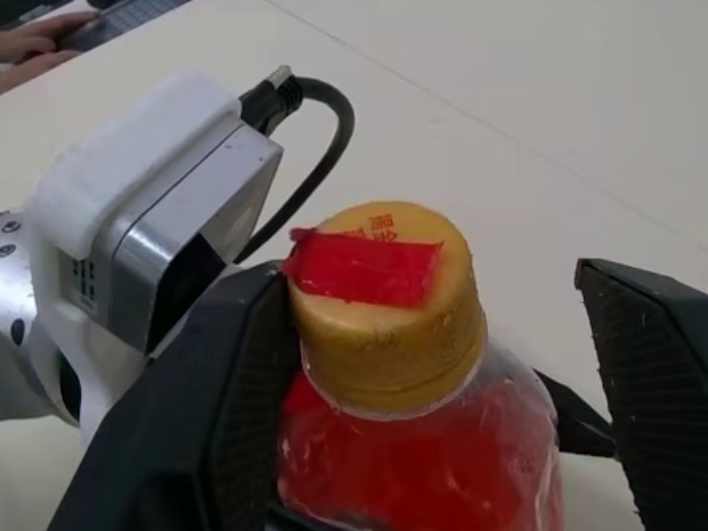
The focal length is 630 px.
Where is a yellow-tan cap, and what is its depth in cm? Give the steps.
Pixel: (393, 354)
Endpoints: (298, 326), (476, 289)
Size in the image = sqrt((476 - 298)^2 + (326 - 289)^2) = 182 px
Real size ≈ 2.6 cm
Distance from the camera = focal length * real size / size in the image = 630 * 2.6 / 182 = 9.0 cm
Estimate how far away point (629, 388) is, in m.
0.084
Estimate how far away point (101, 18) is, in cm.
106.6
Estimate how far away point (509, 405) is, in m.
0.120
